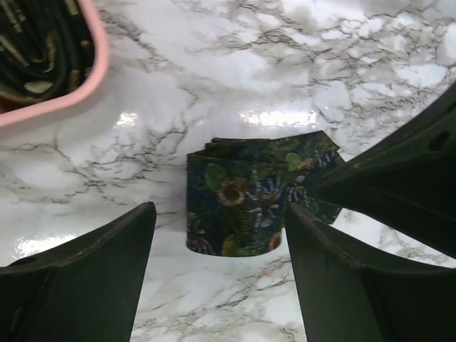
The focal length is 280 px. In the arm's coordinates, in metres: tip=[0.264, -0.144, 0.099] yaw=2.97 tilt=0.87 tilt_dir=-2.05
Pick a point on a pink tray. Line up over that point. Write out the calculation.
Pink tray: pixel (13, 117)
Spot straight below the gripper: (198, 198)
Gap right in the picture ~ -0.091 m
Gap up in the picture ~ 0.045 m
Picture right, in the arm's axes = (cos(yaw), sin(yaw)) = (cos(2.97), sin(2.97)) = (-0.985, 0.171)
Picture up, in the arm's axes = (-sin(yaw), cos(yaw)) = (-0.171, -0.985)
Move = gap right * picture right + gap up * picture up = -0.091 * (-0.985, 0.171) + 0.045 * (-0.171, -0.985) = (0.082, -0.060) m
Goal = tip + move = (0.264, -0.144) + (0.082, -0.060) = (0.346, -0.204) m
Length of the move = sqrt(0.082**2 + (-0.060)**2) = 0.102 m
Lined up before the move (within 0.02 m)? 0.102 >= 0.02, so no
